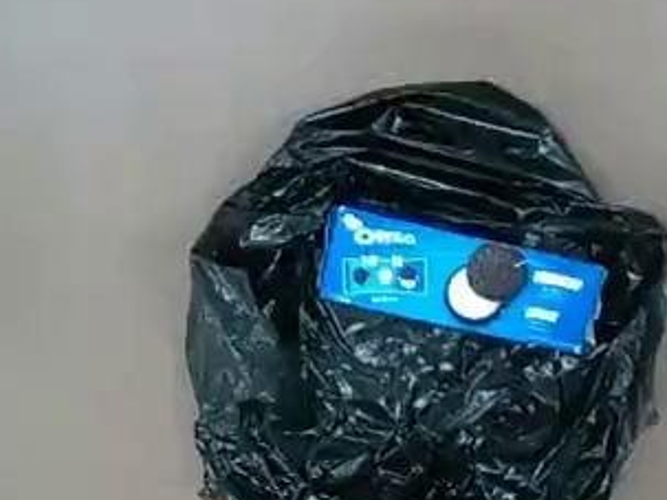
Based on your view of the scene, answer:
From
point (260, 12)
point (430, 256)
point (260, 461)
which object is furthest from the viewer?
point (260, 461)

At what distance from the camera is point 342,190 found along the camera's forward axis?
558 mm

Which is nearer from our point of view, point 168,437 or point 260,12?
point 260,12

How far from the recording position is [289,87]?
1.921 feet

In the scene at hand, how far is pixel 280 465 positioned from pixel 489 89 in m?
0.31

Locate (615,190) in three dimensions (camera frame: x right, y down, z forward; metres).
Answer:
(0.197, -0.042, 0.580)

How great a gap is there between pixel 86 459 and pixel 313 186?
0.893 feet

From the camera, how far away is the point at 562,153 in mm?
543

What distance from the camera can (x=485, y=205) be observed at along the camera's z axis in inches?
21.43

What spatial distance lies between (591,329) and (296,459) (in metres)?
0.24

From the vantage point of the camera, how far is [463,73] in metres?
0.57

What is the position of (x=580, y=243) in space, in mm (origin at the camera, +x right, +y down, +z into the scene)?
(160, -4, 541)

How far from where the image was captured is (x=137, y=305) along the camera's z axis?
2.041 ft

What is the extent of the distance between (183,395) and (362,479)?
14.3 cm

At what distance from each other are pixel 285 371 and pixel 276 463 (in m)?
0.09

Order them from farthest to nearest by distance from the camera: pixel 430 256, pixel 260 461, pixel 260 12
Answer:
pixel 260 461 → pixel 260 12 → pixel 430 256

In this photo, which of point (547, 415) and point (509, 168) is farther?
point (547, 415)

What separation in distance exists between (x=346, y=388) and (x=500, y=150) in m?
0.20

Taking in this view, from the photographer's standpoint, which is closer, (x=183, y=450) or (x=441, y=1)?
(x=441, y=1)

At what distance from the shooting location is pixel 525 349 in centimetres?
59.2

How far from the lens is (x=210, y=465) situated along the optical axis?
0.61 meters

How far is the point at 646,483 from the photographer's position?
0.62 metres

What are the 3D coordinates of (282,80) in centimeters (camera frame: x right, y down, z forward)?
(-3.2, -11.2, 58.5)
